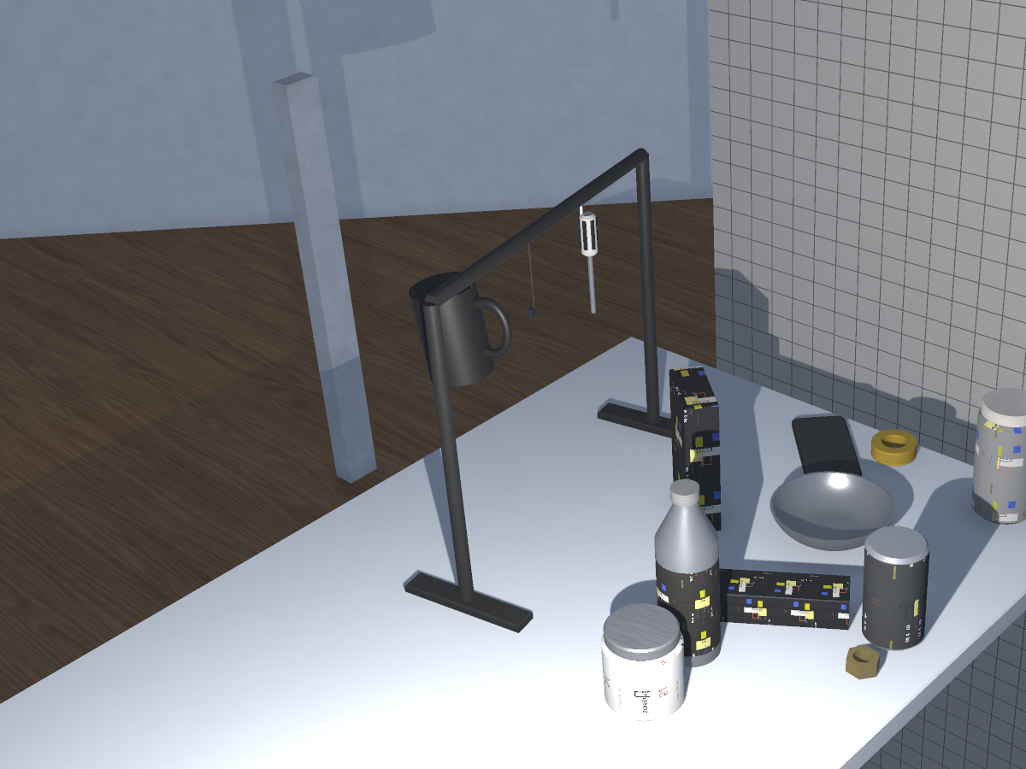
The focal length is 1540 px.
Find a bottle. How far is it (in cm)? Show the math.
Location: (690, 573)
Opposite edges: (656, 574), (718, 572)
Apparent size = sqrt((718 - 656)^2 + (574 - 572)^2) = 62 px
True size: about 6.4 cm
Distance from the camera = focal length * true size / apparent size = 1540 * 6.4 / 62 = 159.0 cm
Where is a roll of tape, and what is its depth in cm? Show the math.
Location: (896, 454)
Opposite edges: (871, 447), (916, 447)
Apparent size = 916 - 871 = 45 px
True size: about 5.5 cm
Distance from the camera = focal length * true size / apparent size = 1540 * 5.5 / 45 = 188.2 cm
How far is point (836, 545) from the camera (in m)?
1.756
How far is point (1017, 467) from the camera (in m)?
1.769
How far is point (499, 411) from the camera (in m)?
3.815
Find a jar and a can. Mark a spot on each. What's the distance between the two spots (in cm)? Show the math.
Jar: pixel (643, 662), depth: about 153.7 cm
Can: pixel (895, 588), depth: about 159.4 cm
Offset in the image plane: about 27.5 cm
Depth offset = 159.4 - 153.7 = 5.7 cm
Distance = sqrt(offset in the image plane^2 + depth offset^2) = sqrt(27.5^2 + 5.7^2) = 28.1 cm
